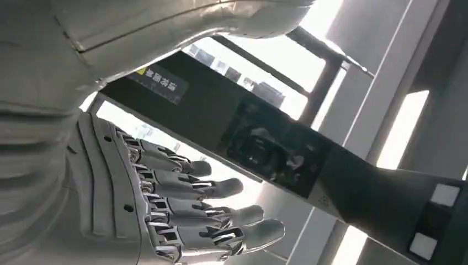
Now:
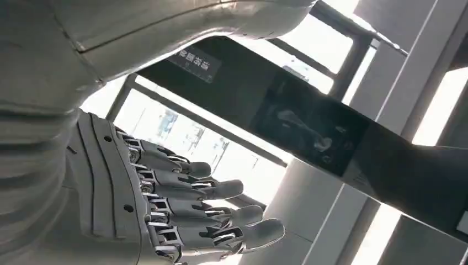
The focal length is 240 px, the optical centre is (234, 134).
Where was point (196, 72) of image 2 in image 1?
[162, 92]
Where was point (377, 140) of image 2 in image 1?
[340, 162]
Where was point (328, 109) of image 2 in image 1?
[295, 129]
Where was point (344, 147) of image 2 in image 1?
[309, 169]
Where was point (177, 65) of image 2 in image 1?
[143, 86]
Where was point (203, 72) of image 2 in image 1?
[170, 92]
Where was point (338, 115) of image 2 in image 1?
[305, 135]
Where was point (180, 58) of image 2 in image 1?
[146, 78]
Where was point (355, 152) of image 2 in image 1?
[320, 174]
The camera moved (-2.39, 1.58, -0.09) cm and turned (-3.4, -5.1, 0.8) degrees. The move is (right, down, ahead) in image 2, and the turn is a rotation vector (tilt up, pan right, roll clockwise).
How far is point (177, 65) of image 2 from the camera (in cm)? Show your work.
In image 1: (143, 86)
Lens distortion: small
Corrected for the turn = (143, 86) rotated by (3.4, 5.1, -0.8) degrees = (165, 74)
Parallax in x = 165 - 177 = -12 px
Pixels from centre = 165 - 234 = -69 px
Depth = (focal length * move right - pixels from centre * move ahead) / parallax = (240 * (-2.39) - (-69) * (-0.09)) / (-12) = (-573.6 - 6.21) / (-12) = -579.81 / (-12) = 48.3 cm
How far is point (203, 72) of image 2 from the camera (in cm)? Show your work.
In image 1: (170, 92)
Lens distortion: small
Corrected for the turn = (170, 92) rotated by (3.4, 5.1, -0.8) degrees = (191, 79)
Parallax in x = 191 - 203 = -12 px
Pixels from centre = 191 - 234 = -43 px
Depth = (focal length * move right - pixels from centre * move ahead) / parallax = (240 * (-2.39) - (-43) * (-0.09)) / (-12) = (-573.6 - 3.87) / (-12) = -577.47 / (-12) = 48.1 cm
